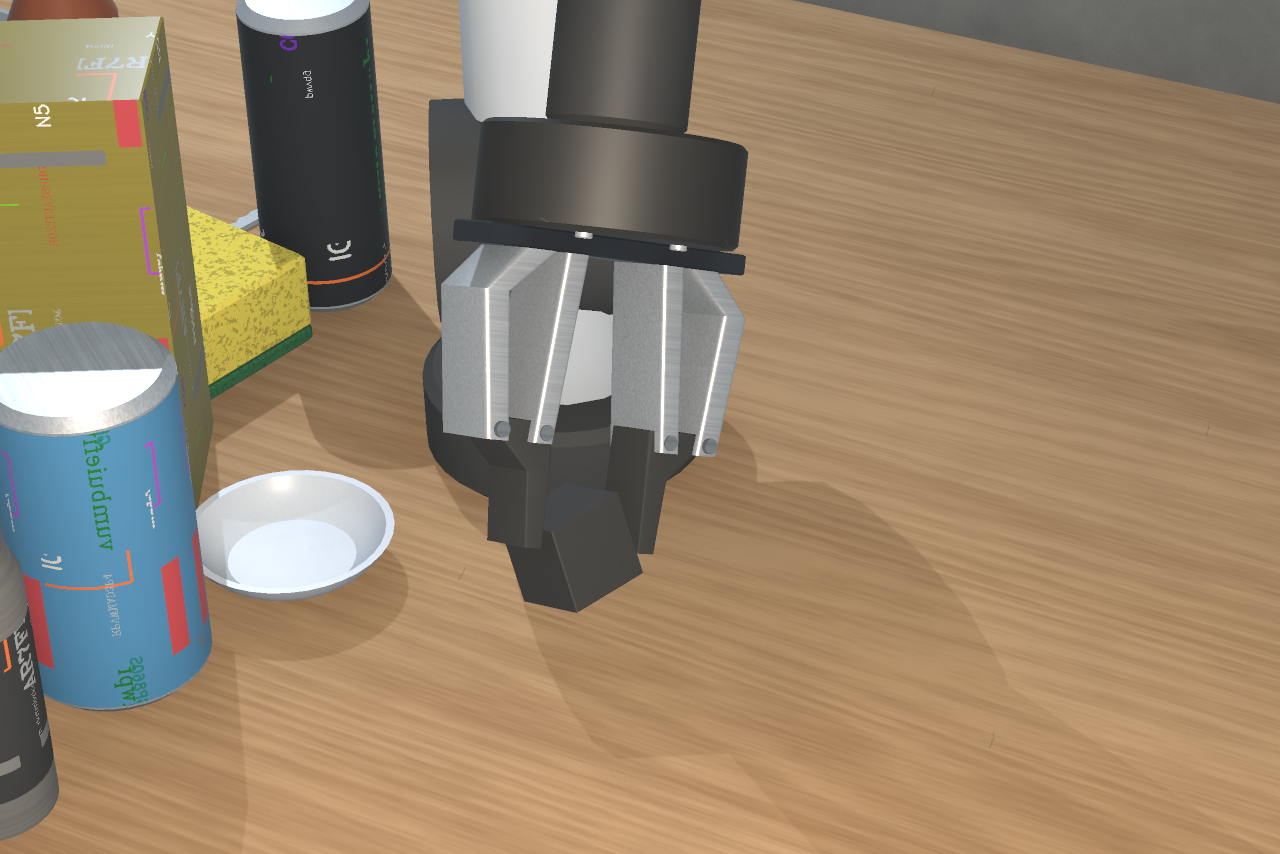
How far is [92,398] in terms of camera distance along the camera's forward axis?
1009mm

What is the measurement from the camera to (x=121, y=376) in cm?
101.9

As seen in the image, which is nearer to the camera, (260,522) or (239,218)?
(260,522)

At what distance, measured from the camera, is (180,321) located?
113.6 centimetres

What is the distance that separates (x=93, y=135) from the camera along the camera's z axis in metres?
1.068

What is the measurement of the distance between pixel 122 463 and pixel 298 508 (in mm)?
150

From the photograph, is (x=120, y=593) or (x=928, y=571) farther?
(x=928, y=571)

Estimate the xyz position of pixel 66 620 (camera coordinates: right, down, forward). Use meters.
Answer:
(-0.193, 0.065, 1.042)

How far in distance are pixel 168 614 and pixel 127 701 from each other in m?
0.035

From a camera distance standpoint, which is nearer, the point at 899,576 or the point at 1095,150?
the point at 899,576

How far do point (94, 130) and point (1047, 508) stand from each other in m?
0.374

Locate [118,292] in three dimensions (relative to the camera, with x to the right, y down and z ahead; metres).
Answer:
(-0.186, -0.048, 1.104)

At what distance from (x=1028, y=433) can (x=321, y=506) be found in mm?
273

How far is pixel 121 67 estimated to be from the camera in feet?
3.550

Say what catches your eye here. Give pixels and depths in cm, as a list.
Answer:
- block [577,550]: 86.0 cm

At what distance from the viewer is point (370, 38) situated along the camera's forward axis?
4.045ft

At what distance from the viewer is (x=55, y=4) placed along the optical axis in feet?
4.271

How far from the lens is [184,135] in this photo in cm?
141.4
